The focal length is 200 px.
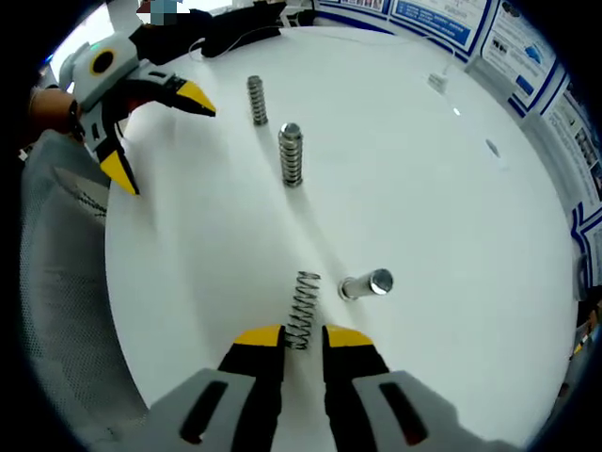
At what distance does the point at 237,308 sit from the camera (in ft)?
0.41

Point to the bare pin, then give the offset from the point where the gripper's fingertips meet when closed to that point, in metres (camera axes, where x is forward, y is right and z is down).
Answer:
[366,285], offset (-0.043, 0.023, -0.038)

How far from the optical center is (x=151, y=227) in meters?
0.14

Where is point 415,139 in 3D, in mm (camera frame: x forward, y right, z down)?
(188, 129, -109)

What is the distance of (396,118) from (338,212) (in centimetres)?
16.4

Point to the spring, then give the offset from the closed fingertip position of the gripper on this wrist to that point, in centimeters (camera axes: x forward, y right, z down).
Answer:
(301, 312), offset (-0.1, -0.6, -0.9)

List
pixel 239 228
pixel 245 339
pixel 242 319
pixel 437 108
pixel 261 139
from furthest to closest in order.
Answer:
1. pixel 437 108
2. pixel 261 139
3. pixel 239 228
4. pixel 242 319
5. pixel 245 339

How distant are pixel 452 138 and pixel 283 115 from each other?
23.4cm

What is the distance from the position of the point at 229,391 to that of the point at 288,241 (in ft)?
0.35

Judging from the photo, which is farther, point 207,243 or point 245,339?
point 207,243

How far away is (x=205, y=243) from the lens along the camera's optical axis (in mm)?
140

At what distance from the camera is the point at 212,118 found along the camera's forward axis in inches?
7.56

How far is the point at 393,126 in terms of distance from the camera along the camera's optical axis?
19.4 cm

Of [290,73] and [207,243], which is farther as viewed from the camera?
[290,73]

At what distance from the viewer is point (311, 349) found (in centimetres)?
11.6

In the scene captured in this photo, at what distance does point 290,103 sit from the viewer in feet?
0.66

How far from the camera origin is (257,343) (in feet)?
0.28

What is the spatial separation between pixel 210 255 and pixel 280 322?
0.233 feet

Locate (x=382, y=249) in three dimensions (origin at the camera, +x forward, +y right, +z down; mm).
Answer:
(142, 59, 12)
